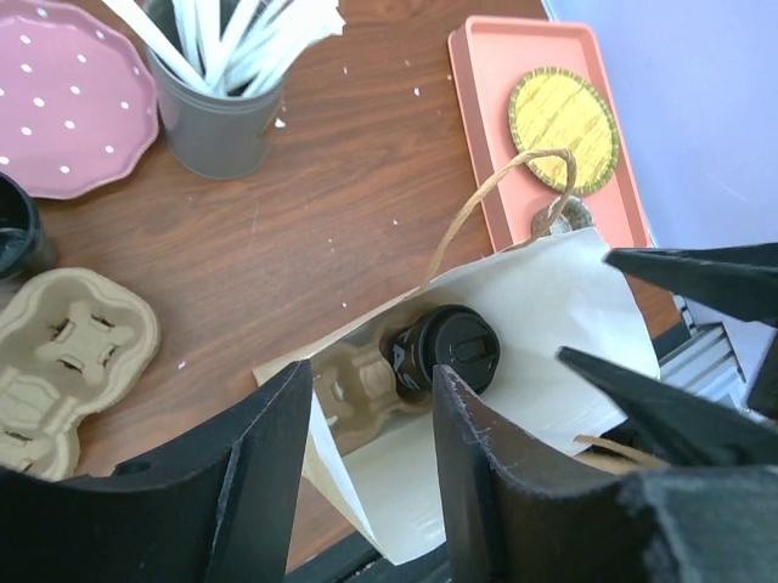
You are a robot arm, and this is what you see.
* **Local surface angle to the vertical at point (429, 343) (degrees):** 47 degrees
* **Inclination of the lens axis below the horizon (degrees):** 68 degrees
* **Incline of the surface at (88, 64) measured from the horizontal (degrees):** 0 degrees
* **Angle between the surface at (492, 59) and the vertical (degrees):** 90 degrees
